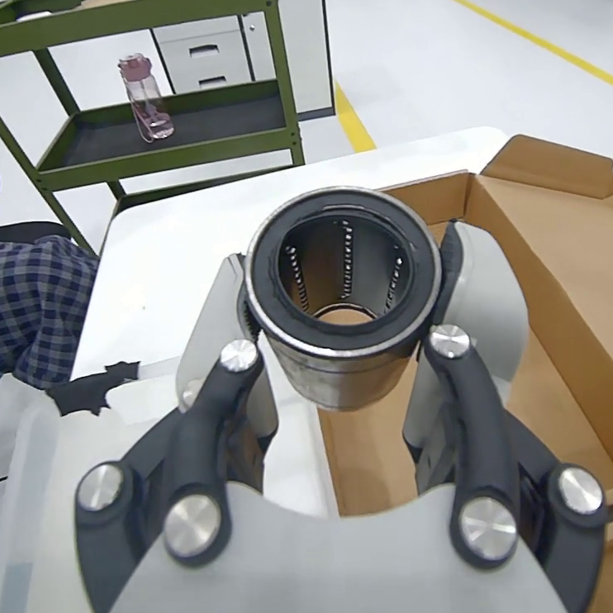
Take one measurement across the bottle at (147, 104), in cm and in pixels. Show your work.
Real span ≈ 21.5 cm
Opposite edges: (130, 55), (159, 138)
Apparent span = √((159 - 130)² + (138 - 55)²) = 88 px
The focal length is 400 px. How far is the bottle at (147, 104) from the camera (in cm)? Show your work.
Depth = focal length × real span / apparent span = 400 × 21.5 / 88 = 97.7 cm
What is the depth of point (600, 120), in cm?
176.1
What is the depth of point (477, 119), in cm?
184.1
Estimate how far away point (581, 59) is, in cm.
225.4
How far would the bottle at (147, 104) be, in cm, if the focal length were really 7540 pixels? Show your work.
Depth = focal length × real span / apparent span = 7540 × 21.5 / 88 = 1842.2 cm
